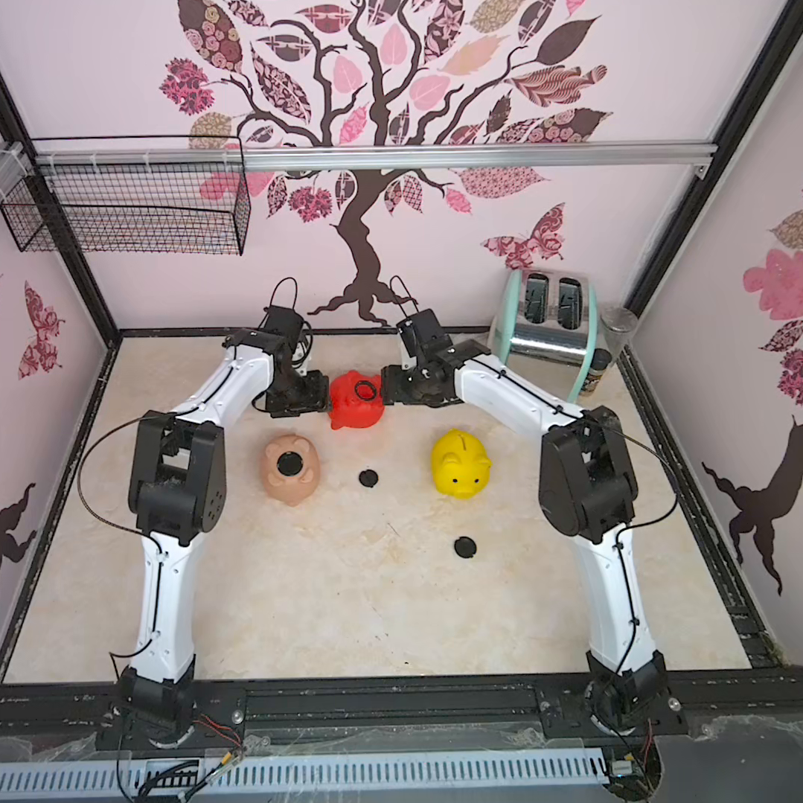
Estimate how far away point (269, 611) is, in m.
0.849
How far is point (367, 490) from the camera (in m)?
0.983
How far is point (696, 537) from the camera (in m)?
0.931
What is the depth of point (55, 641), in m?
0.814
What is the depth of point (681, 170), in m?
1.012
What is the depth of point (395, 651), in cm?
81.2
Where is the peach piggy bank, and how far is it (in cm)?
(291, 466), 90.8 cm
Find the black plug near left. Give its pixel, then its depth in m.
(290, 462), 0.913 m
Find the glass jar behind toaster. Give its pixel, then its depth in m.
(618, 326), 1.043 m
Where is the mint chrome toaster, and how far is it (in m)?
(556, 312), 1.003 m
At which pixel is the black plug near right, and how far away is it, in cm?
(466, 548), 90.8 cm
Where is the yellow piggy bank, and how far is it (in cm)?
(461, 469), 91.4 cm
